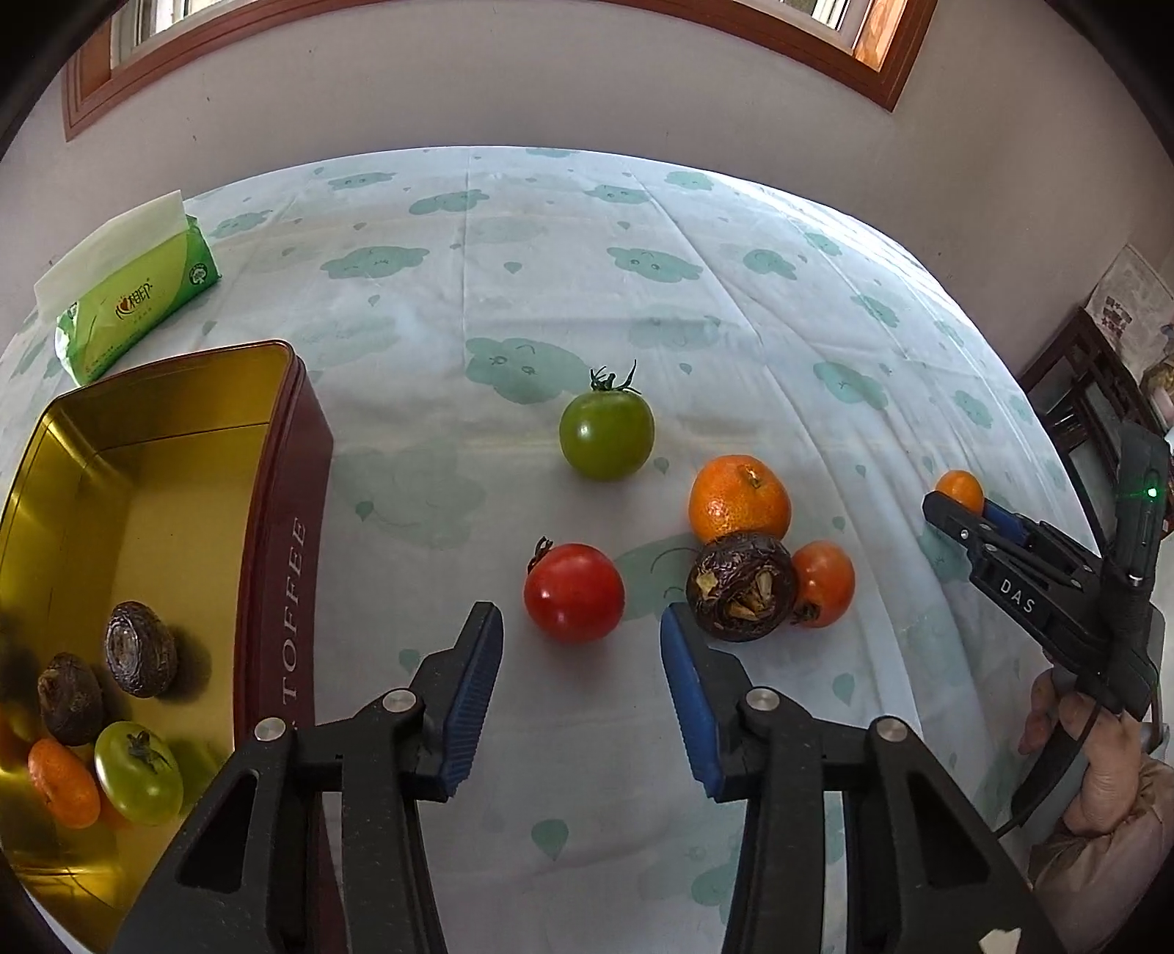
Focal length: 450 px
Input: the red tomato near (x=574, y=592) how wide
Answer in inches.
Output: Around 1.2 inches
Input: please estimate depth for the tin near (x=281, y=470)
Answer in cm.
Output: Around 11.6 centimeters
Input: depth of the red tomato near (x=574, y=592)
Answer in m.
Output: Around 0.131 meters
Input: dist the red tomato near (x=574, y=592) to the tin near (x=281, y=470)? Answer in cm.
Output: Around 9.8 centimeters
